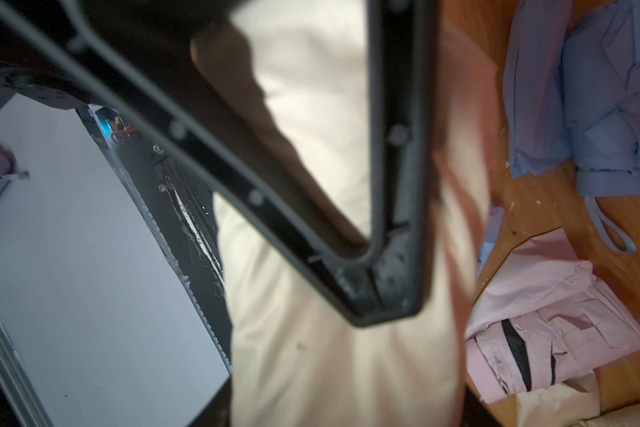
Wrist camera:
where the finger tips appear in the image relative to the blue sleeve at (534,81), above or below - Below.
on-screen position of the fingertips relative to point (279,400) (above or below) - Above.
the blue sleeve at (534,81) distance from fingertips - 26.8 centimetres.
